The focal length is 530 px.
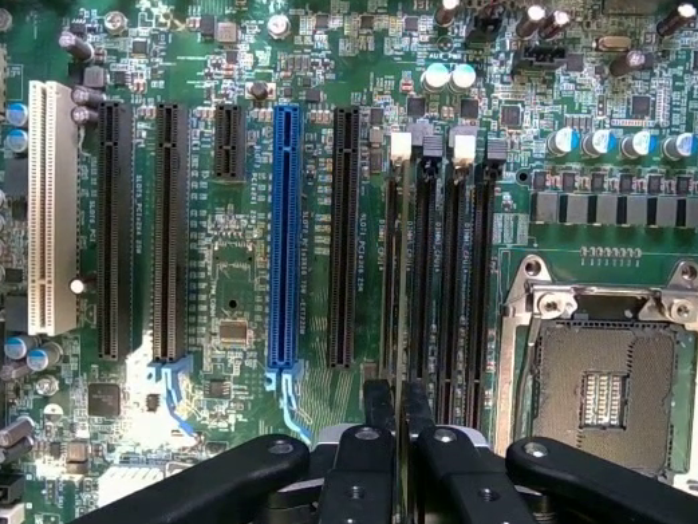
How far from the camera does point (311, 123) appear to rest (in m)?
0.188

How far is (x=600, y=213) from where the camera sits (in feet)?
0.600

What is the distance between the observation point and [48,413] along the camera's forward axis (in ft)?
0.649

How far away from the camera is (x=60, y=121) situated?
17.8cm

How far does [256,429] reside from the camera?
197 mm

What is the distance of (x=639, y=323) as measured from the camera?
0.615 ft

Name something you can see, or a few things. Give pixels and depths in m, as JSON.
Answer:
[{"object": "open processor socket", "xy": [602, 390], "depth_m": 0.191}]

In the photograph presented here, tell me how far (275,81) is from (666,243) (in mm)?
152

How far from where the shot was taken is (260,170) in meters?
0.190

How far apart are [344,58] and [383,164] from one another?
0.040 meters

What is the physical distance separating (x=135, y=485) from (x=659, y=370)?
7.69 inches

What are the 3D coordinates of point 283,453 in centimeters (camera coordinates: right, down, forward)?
(-1.3, 3.7, 10.2)

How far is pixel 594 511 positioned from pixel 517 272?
107 millimetres

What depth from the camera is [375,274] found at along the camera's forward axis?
191 millimetres

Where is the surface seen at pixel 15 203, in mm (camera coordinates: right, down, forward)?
(-122, -22, 192)
